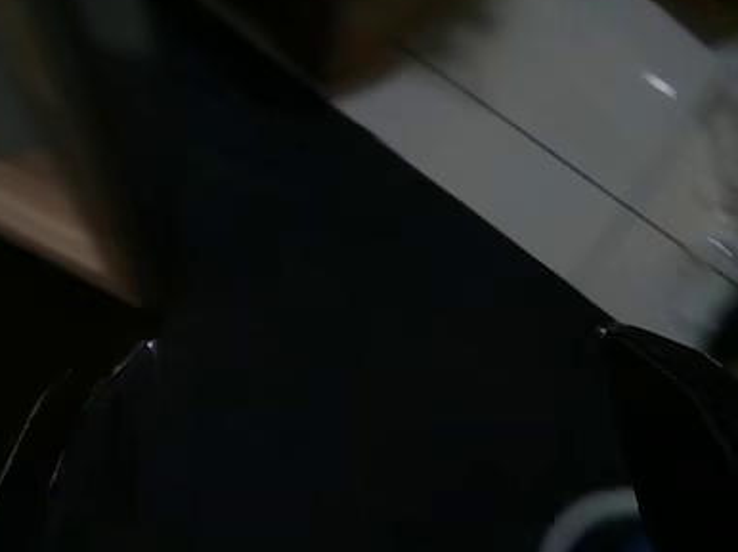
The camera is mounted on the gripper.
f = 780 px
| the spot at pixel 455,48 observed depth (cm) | 72.9 |
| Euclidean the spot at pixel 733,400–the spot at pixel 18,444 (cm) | 7.7 |
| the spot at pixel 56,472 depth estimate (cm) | 7.8 |
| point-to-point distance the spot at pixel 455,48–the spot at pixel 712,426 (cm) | 68.8 |
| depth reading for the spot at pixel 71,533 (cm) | 7.9 |
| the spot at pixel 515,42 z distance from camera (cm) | 74.2 |
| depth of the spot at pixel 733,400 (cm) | 8.8 |
